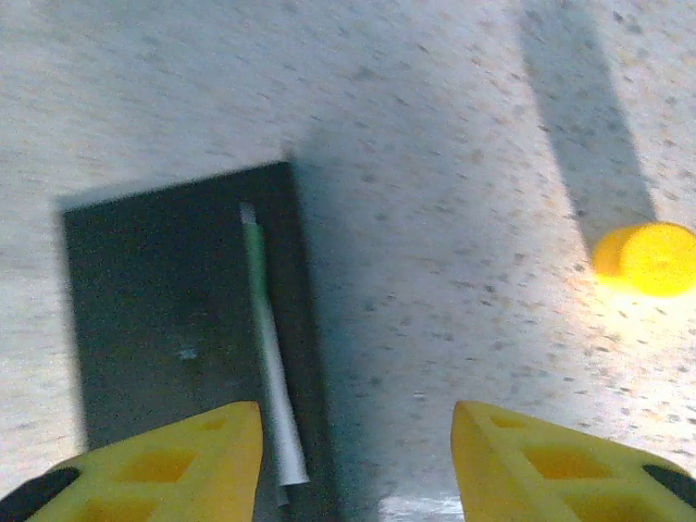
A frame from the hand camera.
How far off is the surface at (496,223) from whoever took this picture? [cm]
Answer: About 16.5 centimetres.
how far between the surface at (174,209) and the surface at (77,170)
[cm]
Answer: About 6.2 centimetres.
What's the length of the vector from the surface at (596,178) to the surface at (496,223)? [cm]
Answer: About 3.9 centimetres.
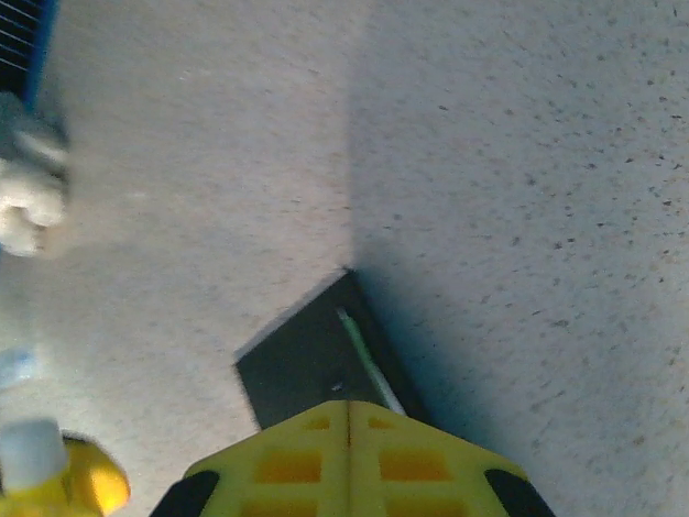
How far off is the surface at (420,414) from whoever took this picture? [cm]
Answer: About 24.3 centimetres.
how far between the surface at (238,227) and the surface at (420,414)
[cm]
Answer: About 19.8 centimetres.
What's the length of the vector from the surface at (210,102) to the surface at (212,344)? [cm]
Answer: About 21.0 centimetres.
